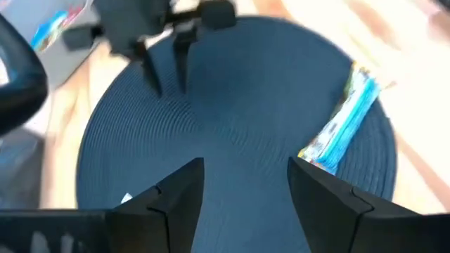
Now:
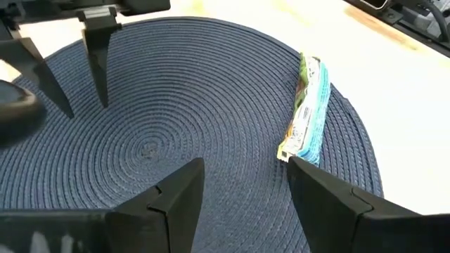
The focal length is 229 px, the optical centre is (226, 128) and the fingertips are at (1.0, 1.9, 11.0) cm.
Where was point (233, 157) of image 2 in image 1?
[266, 150]
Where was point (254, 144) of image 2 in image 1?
[286, 143]
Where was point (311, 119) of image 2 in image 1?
[336, 134]
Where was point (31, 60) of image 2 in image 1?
[142, 59]
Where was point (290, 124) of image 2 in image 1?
[316, 134]
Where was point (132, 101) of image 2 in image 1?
[205, 90]
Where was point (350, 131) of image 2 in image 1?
[378, 150]
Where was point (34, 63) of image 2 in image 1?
[143, 61]
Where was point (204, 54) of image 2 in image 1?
[272, 55]
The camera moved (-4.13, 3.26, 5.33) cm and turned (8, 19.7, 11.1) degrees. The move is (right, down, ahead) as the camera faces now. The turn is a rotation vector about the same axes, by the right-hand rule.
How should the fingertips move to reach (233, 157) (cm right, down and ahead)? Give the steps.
Match in image 1: (266, 150)
Lens distortion: small
Corrected for the turn = (266, 150) rotated by (-8, -19.7, -11.1) degrees = (194, 182)
Shift in x = 194 - 233 = -39 px
Pixels from centre = 194 - 226 = -32 px
Depth = (focal length * move right - pixels from centre * move ahead) / shift = (229 * (-4.13) - (-32) * 5.33) / (-39) = (-945.77 - (-170.56)) / (-39) = -775.21 / (-39) = 19.9 cm
Right of the camera = (x - centre x) * depth / focal length = (233 - 226) * 19.9 / 229 = 0.6 cm
Down from the camera = (y - centre y) * depth / focal length = (157 - 128) * 19.9 / 229 = 2.5 cm
Offset = (right, down, depth) - fingertips = (0.6, 2.5, 19.9) - (1.0, 1.9, 11.0) = (-0.4, 0.6, 8.9) cm
If I closed now, would that point be between the fingertips? no
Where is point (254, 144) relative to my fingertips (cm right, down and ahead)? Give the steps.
Match in image 1: (286, 143)
Lens distortion: small
Corrected for the turn = (286, 143) rotated by (-8, -19.7, -11.1) degrees = (211, 171)
Shift in x = 211 - 254 = -43 px
Pixels from centre = 211 - 226 = -15 px
Depth = (focal length * move right - pixels from centre * move ahead) / shift = (229 * (-4.13) - (-15) * 5.33) / (-43) = (-945.77 - (-79.95)) / (-43) = -865.82 / (-43) = 20.1 cm
Right of the camera = (x - centre x) * depth / focal length = (254 - 226) * 20.1 / 229 = 2.5 cm
Down from the camera = (y - centre y) * depth / focal length = (144 - 128) * 20.1 / 229 = 1.4 cm
Offset = (right, down, depth) - fingertips = (2.5, 1.4, 20.1) - (1.0, 1.9, 11.0) = (1.5, -0.5, 9.1) cm
If I closed now, would that point be between the fingertips? no
